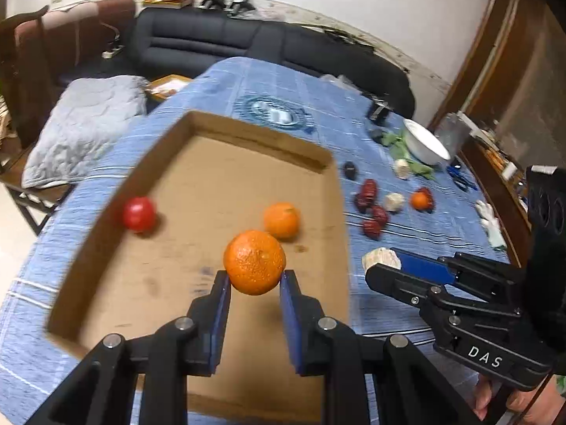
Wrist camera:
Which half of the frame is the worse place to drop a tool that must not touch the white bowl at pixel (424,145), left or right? right
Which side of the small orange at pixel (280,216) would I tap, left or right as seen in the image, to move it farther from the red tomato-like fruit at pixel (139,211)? left
